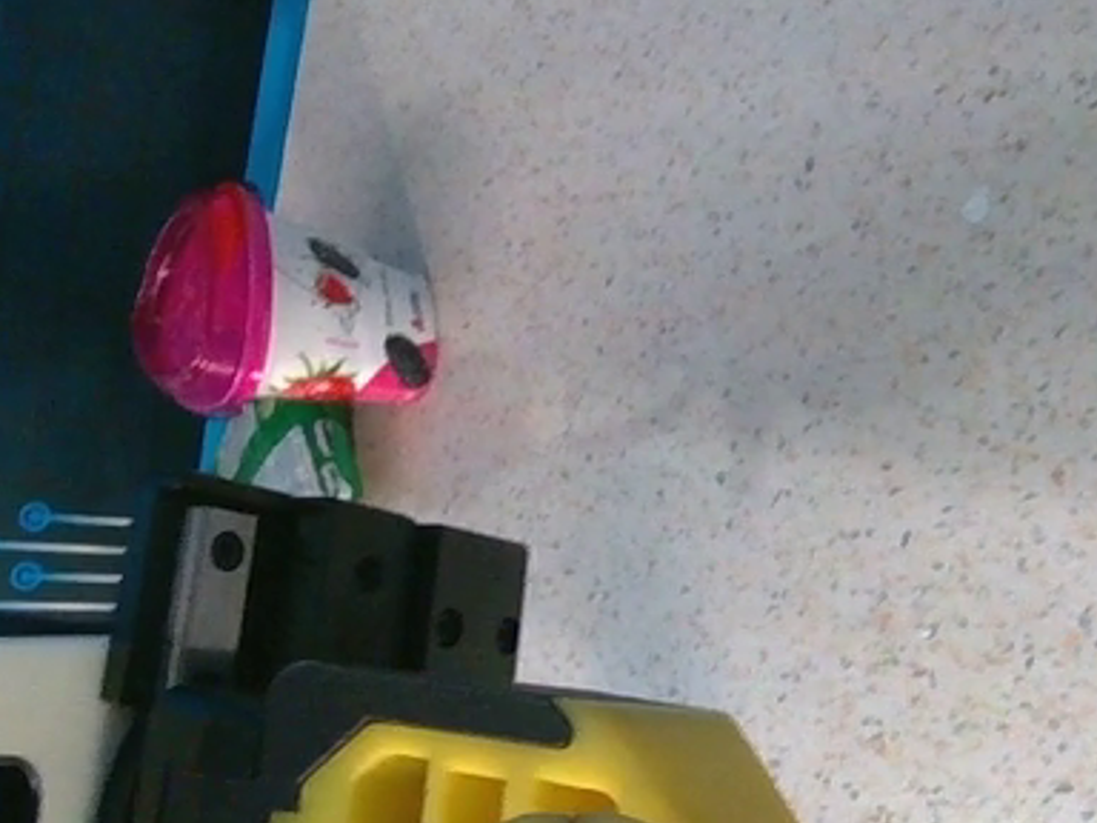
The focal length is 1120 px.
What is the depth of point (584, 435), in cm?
42.9
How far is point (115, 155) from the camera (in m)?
0.671
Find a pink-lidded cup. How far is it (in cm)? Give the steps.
Location: (255, 310)
Opposite edges: (149, 262), (416, 399)
Apparent span = √((416 - 149)² + (399 - 262)²) = 300 px
Real span ≈ 12.7 cm
Depth = focal length · real span / apparent span = 1120 · 12.7 / 300 = 47.4 cm
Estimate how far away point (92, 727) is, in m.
0.165
